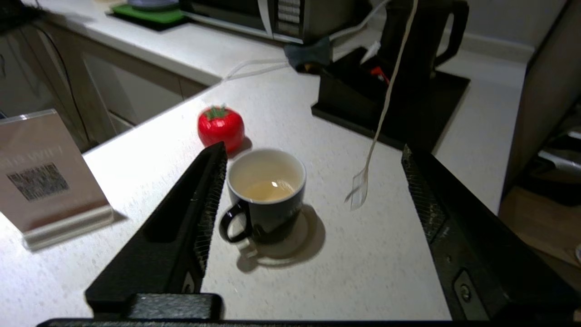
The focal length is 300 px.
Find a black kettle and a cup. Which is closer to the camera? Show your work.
Black kettle: at (420, 60), depth ≈ 61.9 cm
Cup: at (267, 173), depth ≈ 36.8 cm
Comparison: 36.8 < 61.9
Closer: cup
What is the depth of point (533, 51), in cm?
79.1
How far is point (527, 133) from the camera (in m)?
0.881
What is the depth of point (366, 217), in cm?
42.2
